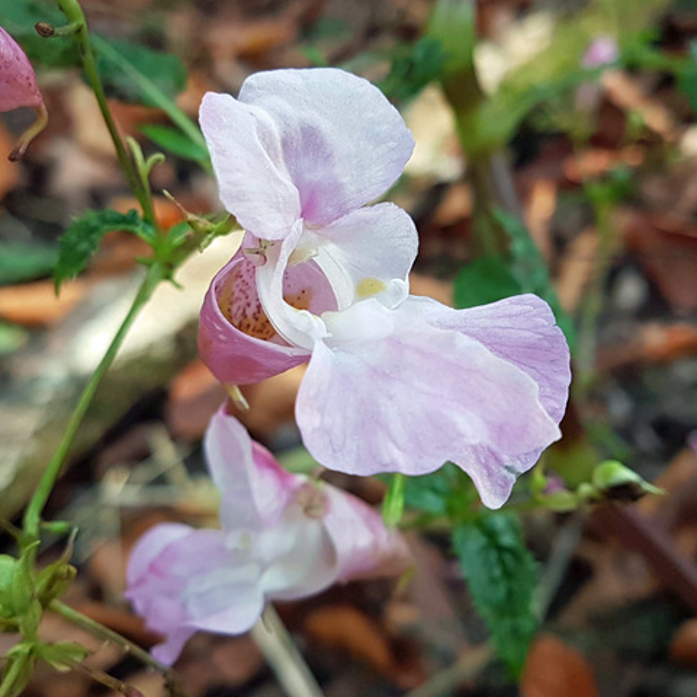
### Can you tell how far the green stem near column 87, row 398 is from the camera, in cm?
10.1

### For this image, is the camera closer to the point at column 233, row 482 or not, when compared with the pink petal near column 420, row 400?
No.

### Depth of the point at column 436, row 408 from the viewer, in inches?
3.2

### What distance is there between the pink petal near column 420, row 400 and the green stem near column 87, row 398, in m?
0.035

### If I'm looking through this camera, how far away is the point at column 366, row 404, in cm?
8.1

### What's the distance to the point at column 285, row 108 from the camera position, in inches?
3.4

